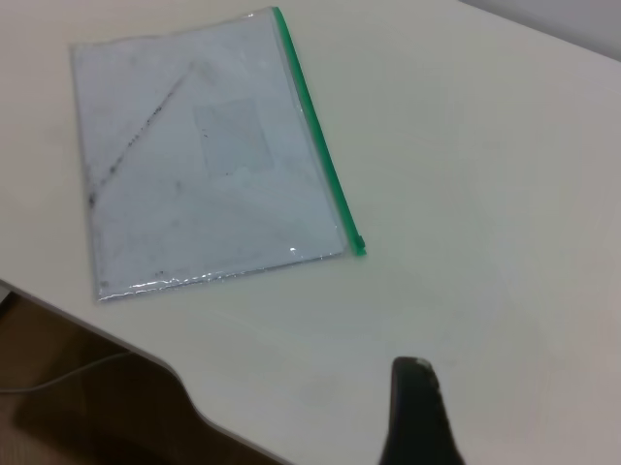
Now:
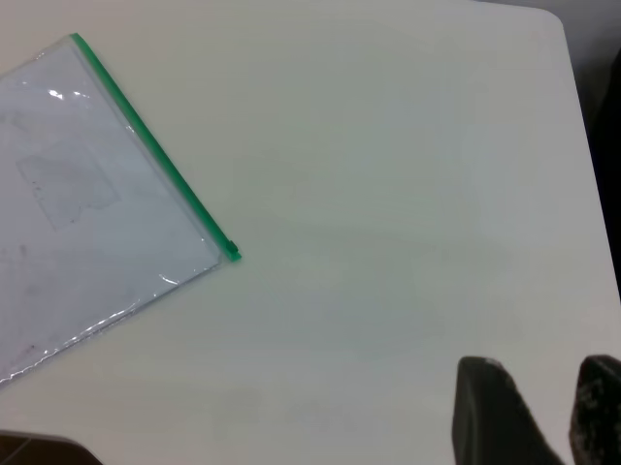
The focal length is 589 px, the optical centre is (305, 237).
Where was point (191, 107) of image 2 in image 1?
[361, 104]
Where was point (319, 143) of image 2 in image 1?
[472, 173]
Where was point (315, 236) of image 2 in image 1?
[443, 260]
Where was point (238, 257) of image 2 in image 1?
[363, 252]
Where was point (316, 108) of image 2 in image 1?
[479, 140]
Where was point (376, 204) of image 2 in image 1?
[513, 249]
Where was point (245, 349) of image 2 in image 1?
[346, 341]
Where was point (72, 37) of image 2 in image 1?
[272, 9]
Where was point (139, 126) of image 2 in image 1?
[309, 108]
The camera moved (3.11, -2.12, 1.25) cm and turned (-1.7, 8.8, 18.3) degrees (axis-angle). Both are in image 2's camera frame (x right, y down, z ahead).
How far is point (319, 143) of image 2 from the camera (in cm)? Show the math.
Match in image 1: (472, 173)
Lens distortion: small
With the camera's turn undone = (472, 173) rotated by (1.7, -8.8, -18.3) degrees = (349, 124)
Shift in x = 349 - 319 = 30 px
Pixels from centre = 349 - 305 = 44 px
Depth = (focal length × move right - pixels from centre × move ahead) / shift = (589 × 3.11 - 44 × 1.25) / 30 = (1831.79 - 55) / 30 = 1776.79 / 30 = 59.2 cm
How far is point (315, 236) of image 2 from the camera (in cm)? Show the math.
Match in image 1: (443, 260)
Lens distortion: small
With the camera's turn undone = (443, 260) rotated by (1.7, -8.8, -18.3) degrees = (349, 213)
Shift in x = 349 - 315 = 34 px
Pixels from centre = 349 - 305 = 44 px
Depth = (focal length × move right - pixels from centre × move ahead) / shift = (589 × 3.11 - 44 × 1.25) / 34 = (1831.79 - 55) / 34 = 1776.79 / 34 = 52.3 cm
